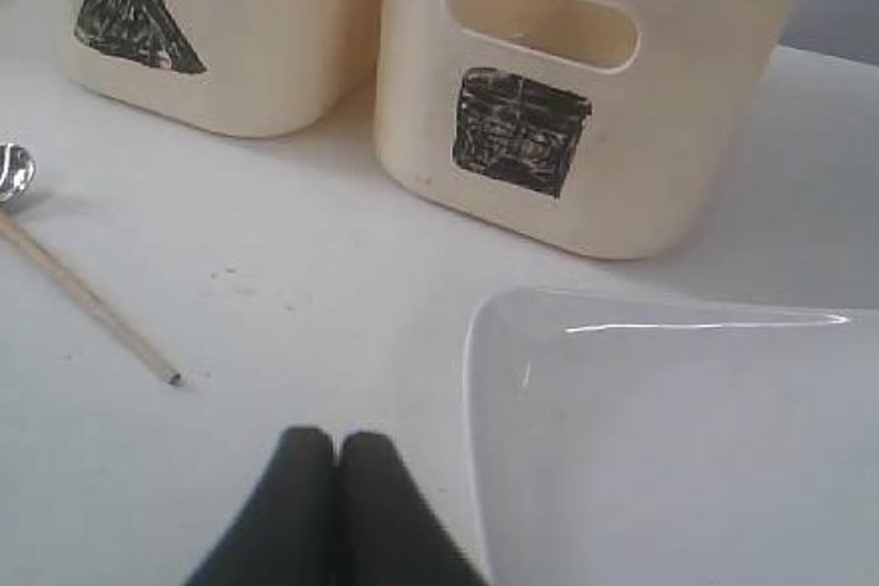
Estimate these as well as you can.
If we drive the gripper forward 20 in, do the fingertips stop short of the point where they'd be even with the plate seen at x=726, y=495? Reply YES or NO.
NO.

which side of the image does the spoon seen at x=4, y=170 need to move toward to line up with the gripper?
right

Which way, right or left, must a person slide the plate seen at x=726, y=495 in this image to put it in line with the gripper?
left

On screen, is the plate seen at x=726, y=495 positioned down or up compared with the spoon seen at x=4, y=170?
down

